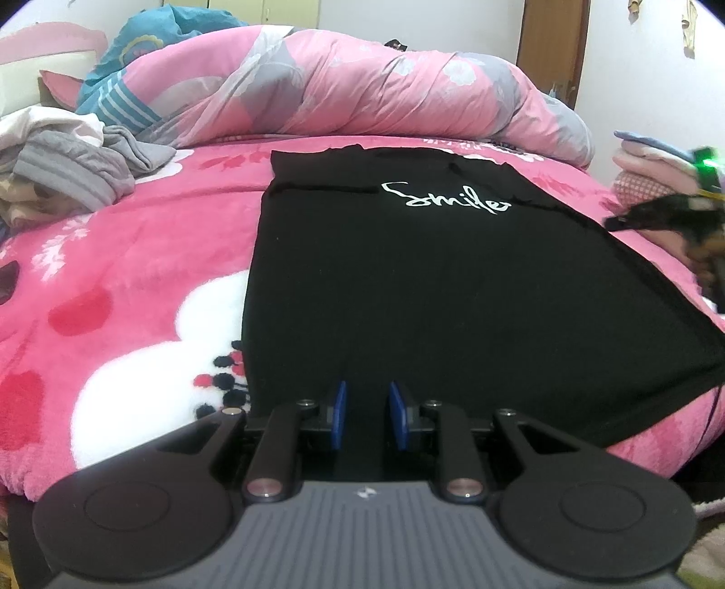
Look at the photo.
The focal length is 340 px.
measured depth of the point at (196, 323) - 18.6 centimeters.
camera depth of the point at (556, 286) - 25.9 centimeters.
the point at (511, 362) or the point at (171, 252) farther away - The point at (171, 252).
